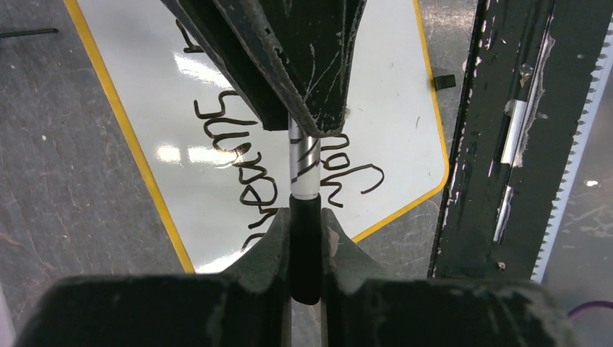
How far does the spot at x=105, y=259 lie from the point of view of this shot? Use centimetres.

48.9 centimeters

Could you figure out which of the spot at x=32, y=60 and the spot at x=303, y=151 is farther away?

the spot at x=32, y=60

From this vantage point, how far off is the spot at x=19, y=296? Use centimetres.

54.5 centimeters

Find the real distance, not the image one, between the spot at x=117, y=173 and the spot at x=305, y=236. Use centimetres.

43.1 centimeters

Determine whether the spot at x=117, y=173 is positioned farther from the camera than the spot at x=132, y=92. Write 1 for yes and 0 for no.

1

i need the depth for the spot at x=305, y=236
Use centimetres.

10.7 centimeters

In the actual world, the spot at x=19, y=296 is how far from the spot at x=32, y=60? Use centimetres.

41.4 centimeters

